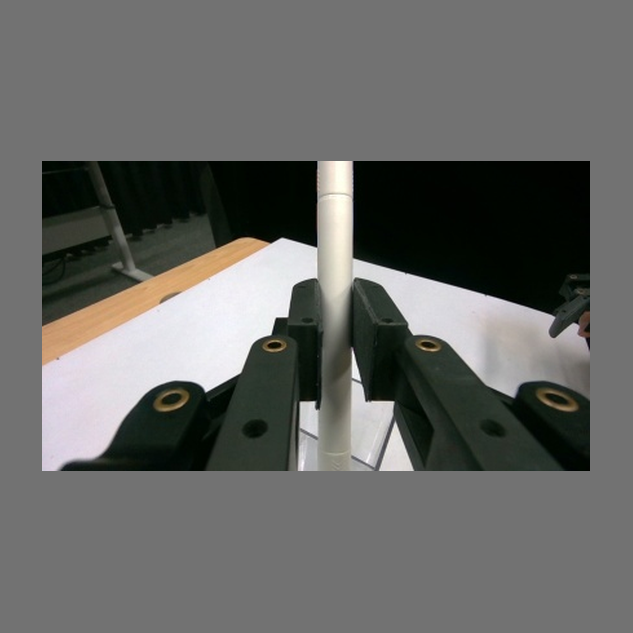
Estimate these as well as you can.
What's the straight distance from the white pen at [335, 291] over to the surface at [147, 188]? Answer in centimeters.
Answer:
249.7 cm
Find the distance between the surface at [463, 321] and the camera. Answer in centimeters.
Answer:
37.9 cm
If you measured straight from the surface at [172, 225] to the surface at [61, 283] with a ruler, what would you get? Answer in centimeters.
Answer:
98.5 cm
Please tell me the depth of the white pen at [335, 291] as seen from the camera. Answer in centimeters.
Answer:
10.1 cm
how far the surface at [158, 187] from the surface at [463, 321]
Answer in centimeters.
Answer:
242.8 cm
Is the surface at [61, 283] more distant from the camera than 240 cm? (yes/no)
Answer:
No
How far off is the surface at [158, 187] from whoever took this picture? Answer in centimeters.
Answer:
210.8 cm
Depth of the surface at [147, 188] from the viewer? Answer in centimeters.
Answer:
205.1 cm
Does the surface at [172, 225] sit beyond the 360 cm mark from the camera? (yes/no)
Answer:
No
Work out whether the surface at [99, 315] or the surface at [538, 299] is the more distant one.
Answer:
The surface at [538, 299]
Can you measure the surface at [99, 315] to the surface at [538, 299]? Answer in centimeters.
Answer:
70.8 cm
